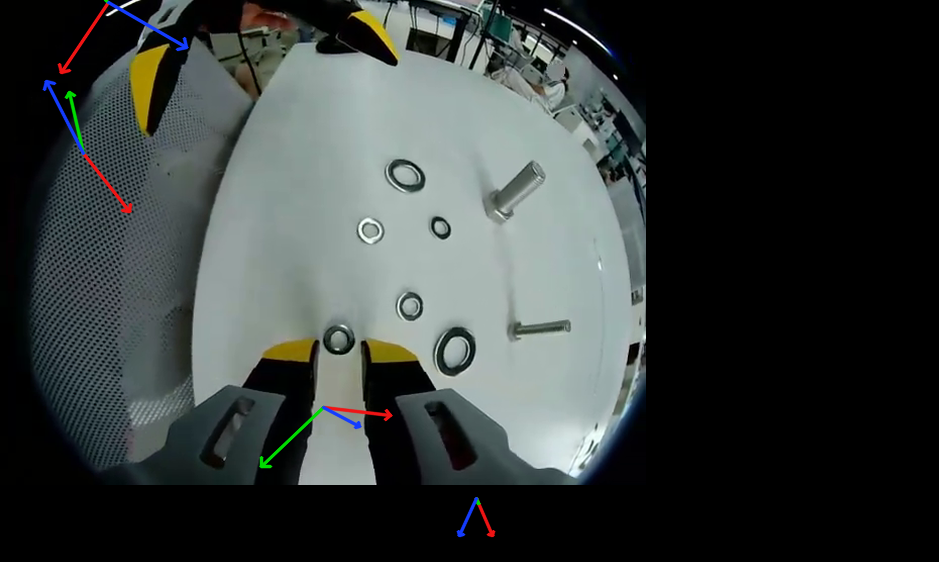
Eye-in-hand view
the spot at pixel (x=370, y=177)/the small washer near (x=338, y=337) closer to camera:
The small washer near (x=338, y=337)
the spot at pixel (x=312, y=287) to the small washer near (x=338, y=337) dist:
3.6 cm
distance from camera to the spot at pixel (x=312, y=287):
13.5 cm
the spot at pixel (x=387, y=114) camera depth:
19.5 cm
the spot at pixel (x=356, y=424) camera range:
10.3 cm
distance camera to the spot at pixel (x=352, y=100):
20.4 cm
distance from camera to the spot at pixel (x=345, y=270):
13.8 cm
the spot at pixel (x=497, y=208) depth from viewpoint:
14.3 cm
